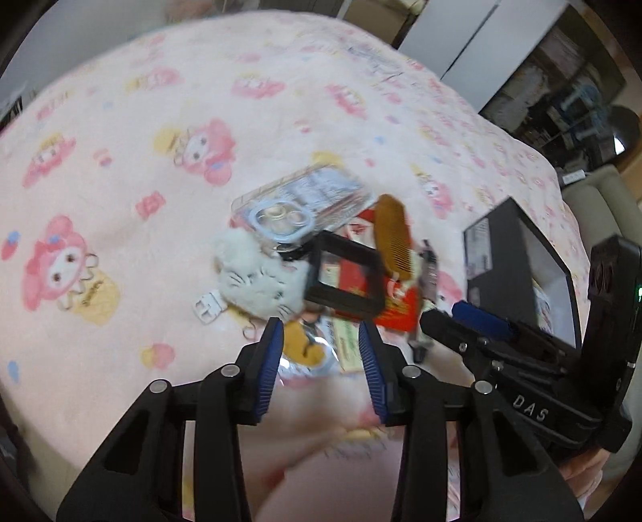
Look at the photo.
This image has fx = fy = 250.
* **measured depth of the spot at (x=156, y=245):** 178 mm.
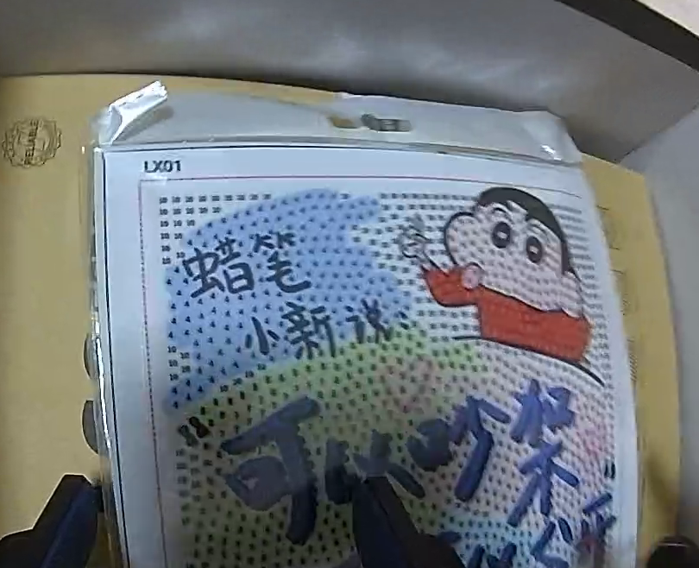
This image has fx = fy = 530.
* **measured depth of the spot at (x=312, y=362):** 134 mm.
